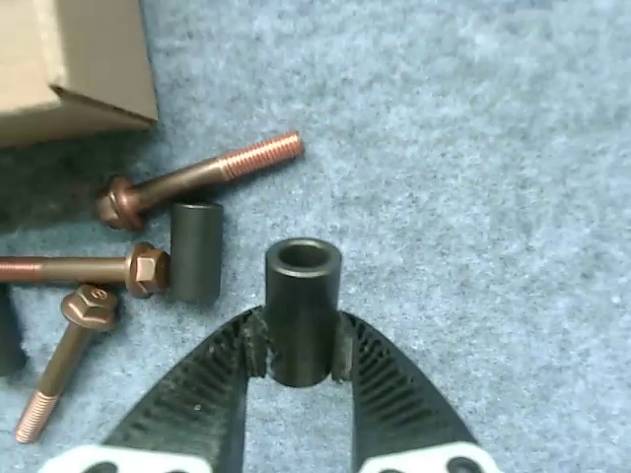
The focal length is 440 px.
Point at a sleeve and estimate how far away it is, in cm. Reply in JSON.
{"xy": [301, 296], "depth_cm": 10.6}
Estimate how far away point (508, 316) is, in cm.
16.2
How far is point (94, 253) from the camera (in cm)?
16.9
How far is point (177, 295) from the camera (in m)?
0.154
